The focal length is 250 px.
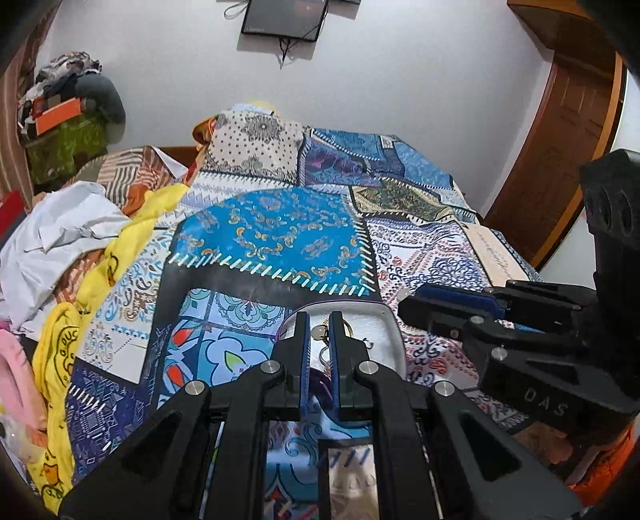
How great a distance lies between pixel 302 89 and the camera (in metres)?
1.153

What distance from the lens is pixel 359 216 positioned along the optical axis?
1.199 ft

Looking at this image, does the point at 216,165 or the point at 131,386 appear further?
the point at 216,165

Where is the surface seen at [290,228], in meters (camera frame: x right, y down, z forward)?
(-0.038, -0.035, 0.292)

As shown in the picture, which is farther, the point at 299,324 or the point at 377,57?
the point at 377,57

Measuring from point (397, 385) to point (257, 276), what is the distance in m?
0.177

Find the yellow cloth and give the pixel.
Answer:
(60, 348)

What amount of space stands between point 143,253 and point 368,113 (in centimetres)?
149.0

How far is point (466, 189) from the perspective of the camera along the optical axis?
6.043 feet

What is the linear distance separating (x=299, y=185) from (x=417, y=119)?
132.8 centimetres

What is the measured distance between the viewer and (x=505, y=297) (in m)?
0.116

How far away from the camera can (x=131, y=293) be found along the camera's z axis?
18.7 cm

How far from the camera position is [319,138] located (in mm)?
650

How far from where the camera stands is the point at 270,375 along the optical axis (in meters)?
0.075

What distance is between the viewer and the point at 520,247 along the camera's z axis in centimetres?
148.3

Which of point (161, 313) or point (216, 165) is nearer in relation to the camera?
point (161, 313)

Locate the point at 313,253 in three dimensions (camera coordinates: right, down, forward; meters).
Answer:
(-0.009, -0.005, 0.279)

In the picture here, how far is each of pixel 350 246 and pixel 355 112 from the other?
133.6 cm
